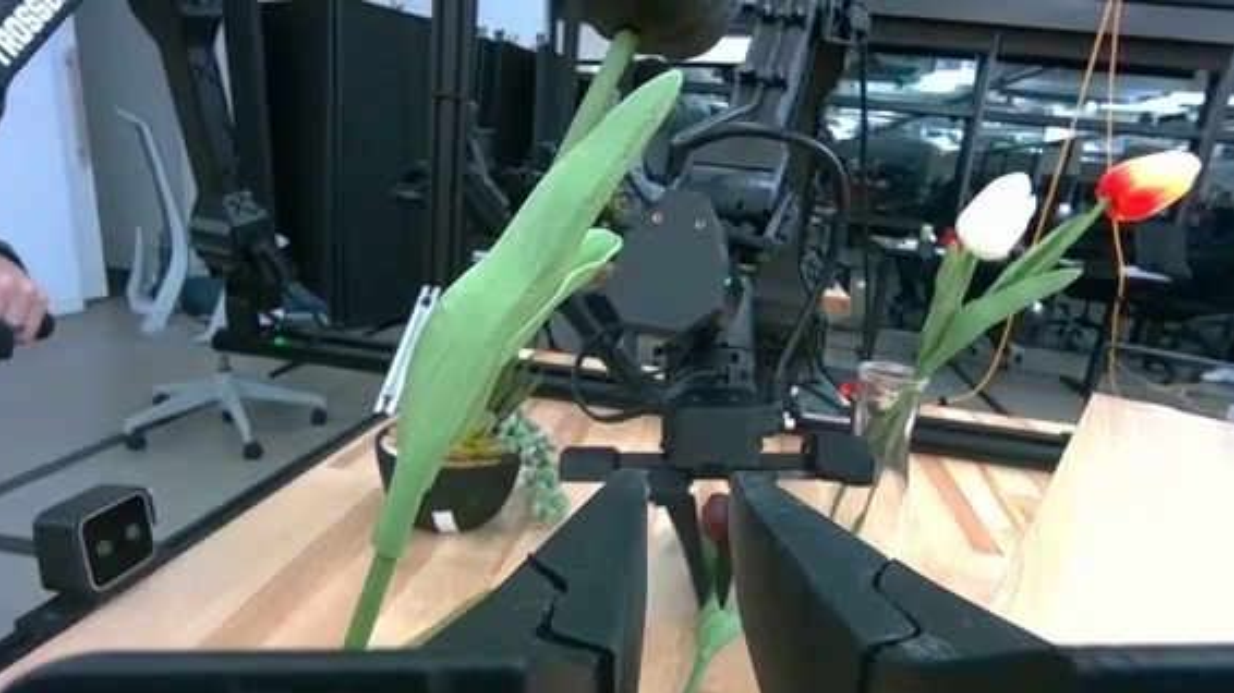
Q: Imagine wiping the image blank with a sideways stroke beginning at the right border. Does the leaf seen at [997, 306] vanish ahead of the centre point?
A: yes
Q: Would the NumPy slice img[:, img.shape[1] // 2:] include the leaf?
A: yes
